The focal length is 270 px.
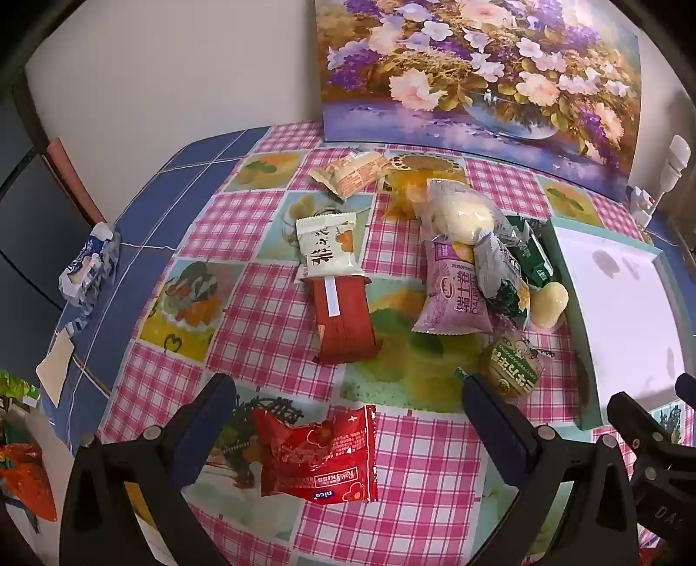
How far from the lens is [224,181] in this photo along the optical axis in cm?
38.1

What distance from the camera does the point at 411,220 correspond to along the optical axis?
0.925 feet

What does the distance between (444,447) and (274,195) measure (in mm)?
347

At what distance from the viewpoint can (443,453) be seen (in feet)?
0.533

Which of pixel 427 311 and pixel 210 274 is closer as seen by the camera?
pixel 427 311

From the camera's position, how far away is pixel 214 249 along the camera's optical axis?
298 millimetres

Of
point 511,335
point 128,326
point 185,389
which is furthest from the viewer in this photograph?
point 128,326

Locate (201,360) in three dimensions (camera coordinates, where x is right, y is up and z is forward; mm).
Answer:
(-138, -58, 222)

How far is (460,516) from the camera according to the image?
132 millimetres

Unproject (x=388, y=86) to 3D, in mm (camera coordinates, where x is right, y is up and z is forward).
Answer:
(64, 326, 311)

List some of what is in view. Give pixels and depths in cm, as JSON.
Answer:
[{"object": "red packet", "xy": [319, 456], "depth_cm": 14.0}, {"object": "white pack", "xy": [329, 248], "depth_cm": 24.8}, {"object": "dark red bar", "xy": [345, 322], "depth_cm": 19.9}, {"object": "purple pack", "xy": [452, 291], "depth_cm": 19.1}]

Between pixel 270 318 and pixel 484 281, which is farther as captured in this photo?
pixel 270 318

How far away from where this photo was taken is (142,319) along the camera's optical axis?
0.257 meters

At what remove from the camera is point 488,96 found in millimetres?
274

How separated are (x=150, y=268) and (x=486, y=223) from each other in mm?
410

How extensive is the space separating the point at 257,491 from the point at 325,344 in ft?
0.429

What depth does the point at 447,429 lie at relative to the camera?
0.563 ft

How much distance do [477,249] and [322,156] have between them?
11.44 inches
